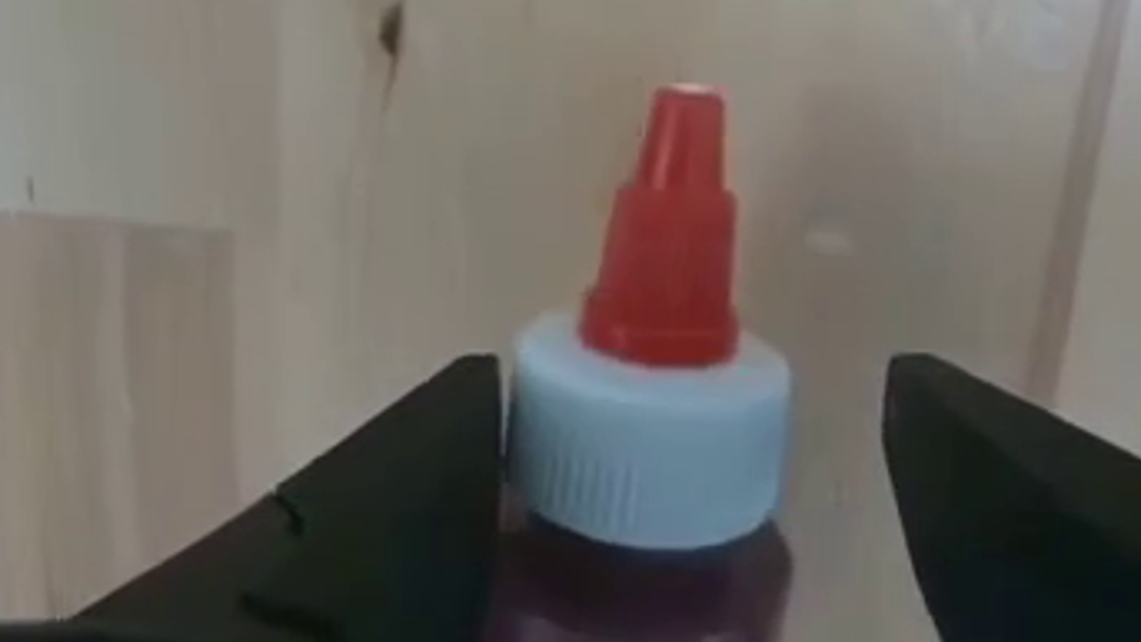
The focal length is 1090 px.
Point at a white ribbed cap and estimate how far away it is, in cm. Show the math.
Pixel: (643, 447)
Endpoints: (510, 419), (784, 454)
Size in pixels = √((784 − 510)² + (454 − 419)²) = 276 px
Real size ≈ 2.5 cm
Depth = focal length × real size / size in pixels = 1090 × 2.5 / 276 = 9.9 cm
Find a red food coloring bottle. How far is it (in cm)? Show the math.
Pixel: (643, 553)
Endpoints: (510, 434), (781, 472)
Size in pixels = √((781 − 510)² + (472 − 434)²) = 274 px
Real size ≈ 2.5 cm
Depth = focal length × real size / size in pixels = 1090 × 2.5 / 274 = 9.9 cm
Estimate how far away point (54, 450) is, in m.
0.14
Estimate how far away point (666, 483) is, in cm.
9.3
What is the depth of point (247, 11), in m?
0.12
